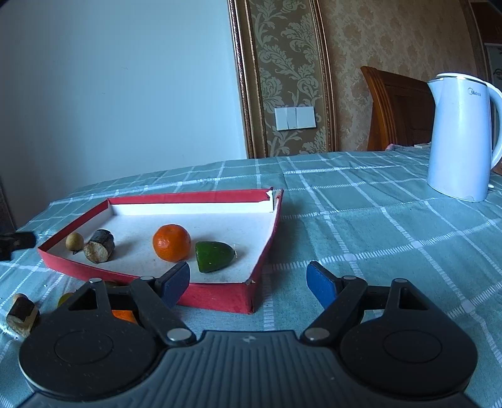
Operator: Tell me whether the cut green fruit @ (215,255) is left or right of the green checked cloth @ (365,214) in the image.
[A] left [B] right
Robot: A
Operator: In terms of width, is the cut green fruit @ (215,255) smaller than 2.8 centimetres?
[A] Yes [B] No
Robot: B
